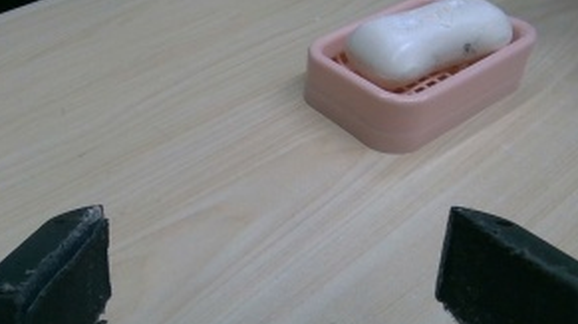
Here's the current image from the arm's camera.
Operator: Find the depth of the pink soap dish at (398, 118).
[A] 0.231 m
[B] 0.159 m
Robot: [A]
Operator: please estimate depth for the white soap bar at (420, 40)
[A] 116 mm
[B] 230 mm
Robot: [B]
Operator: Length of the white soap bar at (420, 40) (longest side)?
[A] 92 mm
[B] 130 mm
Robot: [A]
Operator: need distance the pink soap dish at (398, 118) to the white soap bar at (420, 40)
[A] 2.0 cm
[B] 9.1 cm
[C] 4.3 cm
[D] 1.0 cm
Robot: [C]
